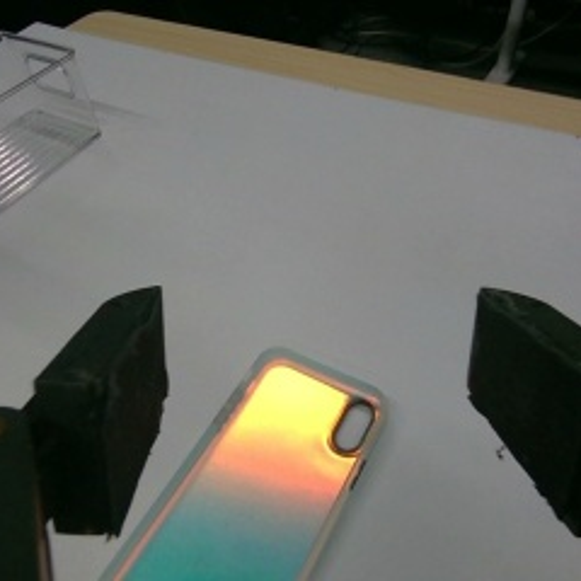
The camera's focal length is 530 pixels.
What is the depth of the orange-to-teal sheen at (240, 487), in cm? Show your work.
True size ≈ 7.6 cm
Edges: (191, 451), (322, 547)
Apparent size = sqrt((322 - 191)^2 + (547 - 451)^2) = 162 px
Depth = focal length * true size / apparent size = 530 * 7.6 / 162 = 24.9 cm
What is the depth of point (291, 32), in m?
1.772
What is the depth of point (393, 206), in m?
0.363
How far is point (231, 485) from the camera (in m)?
0.247
